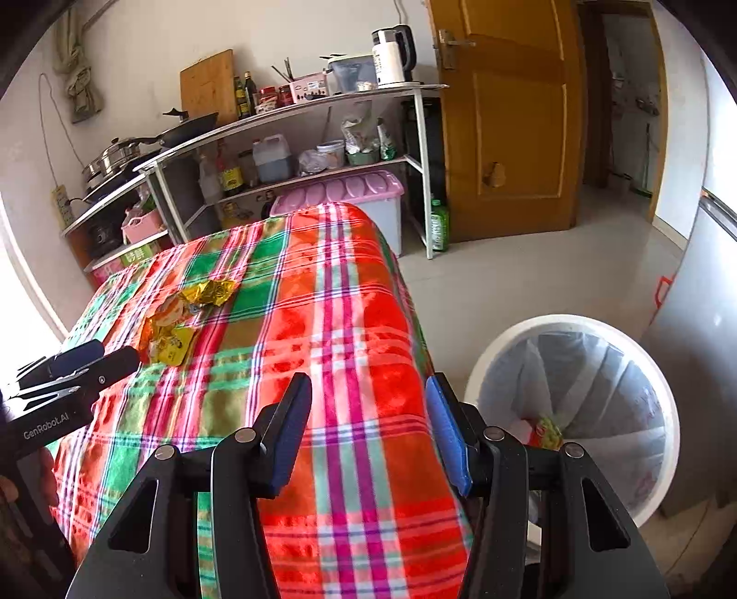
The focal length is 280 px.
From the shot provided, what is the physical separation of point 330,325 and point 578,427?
0.363m

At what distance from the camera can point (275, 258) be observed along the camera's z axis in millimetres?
342

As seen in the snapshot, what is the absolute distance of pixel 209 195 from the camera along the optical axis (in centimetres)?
111.2

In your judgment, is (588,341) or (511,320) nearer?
(588,341)

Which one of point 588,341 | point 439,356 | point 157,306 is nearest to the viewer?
point 588,341

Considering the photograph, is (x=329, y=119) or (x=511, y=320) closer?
(x=511, y=320)

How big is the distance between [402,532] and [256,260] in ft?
1.111

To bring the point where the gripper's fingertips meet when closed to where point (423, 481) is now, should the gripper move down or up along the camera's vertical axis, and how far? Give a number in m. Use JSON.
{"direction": "down", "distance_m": 0.059}

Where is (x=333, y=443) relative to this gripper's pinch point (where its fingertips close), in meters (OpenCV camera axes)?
(-0.021, 0.044, 0.029)

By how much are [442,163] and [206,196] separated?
107.7 cm

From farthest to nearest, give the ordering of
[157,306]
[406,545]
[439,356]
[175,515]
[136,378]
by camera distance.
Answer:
[439,356]
[157,306]
[136,378]
[406,545]
[175,515]

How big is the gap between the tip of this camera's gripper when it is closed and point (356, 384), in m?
0.060

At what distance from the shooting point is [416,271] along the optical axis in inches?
44.94

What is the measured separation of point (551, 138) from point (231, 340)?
56.75 inches

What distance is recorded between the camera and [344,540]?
113mm

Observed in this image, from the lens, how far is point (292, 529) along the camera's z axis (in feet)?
0.391

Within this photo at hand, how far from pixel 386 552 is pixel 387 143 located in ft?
4.280

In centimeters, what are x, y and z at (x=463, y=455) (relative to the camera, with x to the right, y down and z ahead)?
(2.7, 4.1, 6.9)

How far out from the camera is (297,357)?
213 mm

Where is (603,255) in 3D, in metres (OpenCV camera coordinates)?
(1.229, -0.286, 1.068)

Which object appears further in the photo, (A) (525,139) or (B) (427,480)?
(A) (525,139)

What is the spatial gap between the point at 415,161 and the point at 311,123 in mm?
547

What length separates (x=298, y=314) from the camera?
252 millimetres

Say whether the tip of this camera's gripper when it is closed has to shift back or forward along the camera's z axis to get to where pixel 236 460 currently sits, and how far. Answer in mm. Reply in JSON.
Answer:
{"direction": "back", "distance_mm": 66}

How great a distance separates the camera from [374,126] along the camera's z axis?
1045 millimetres

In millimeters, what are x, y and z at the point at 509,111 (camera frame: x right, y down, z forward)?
(591, -823, 850)

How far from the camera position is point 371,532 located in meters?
0.115
